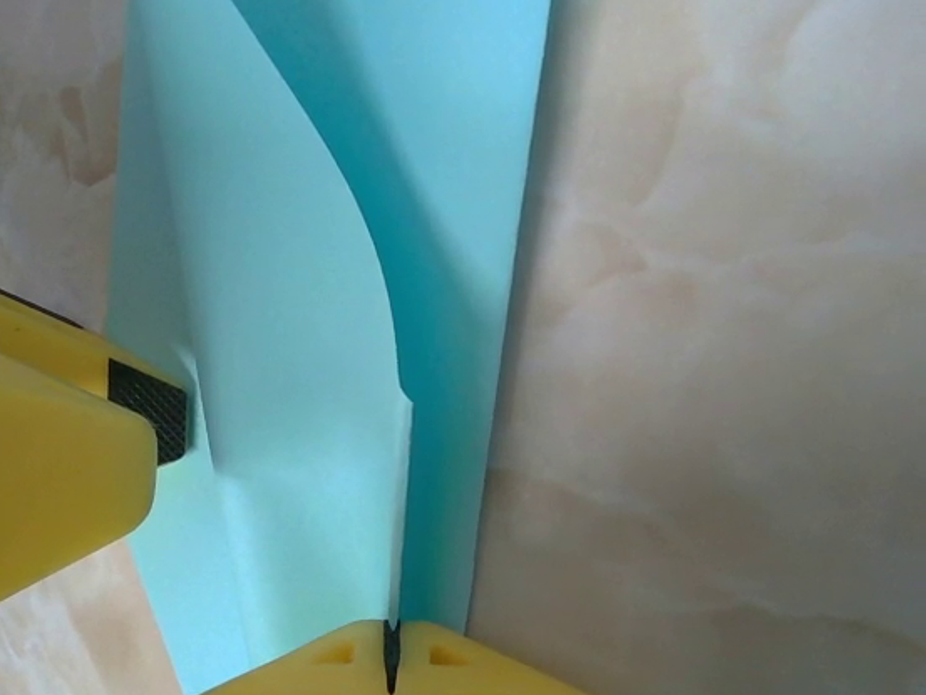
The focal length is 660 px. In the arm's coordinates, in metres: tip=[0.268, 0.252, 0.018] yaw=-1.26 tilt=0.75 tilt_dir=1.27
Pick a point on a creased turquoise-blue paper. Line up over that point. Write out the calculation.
Creased turquoise-blue paper: pixel (335, 143)
Going straight down, the gripper lands at: (421, 642)
Gap right in the picture ≈ -0.013 m
Gap up in the picture ≈ 0.074 m
Picture right, in the arm's axes = (cos(yaw), sin(yaw)) = (cos(-1.26), sin(-1.26)) = (0.306, -0.952)
Picture up, in the arm's axes = (-sin(yaw), cos(yaw)) = (0.952, 0.306)
Move = gap right × picture right + gap up × picture up = -0.013 × (0.306, -0.952) + 0.074 × (0.952, 0.306) = (0.066, 0.035) m
Target = tip + move = (0.268, 0.252) + (0.066, 0.035) = (0.334, 0.287) m
Distance to move = √(0.066² + 0.035²) = 0.075 m
Lined up to begin with (within 0.02 m)? 0.075 ≥ 0.02, so no
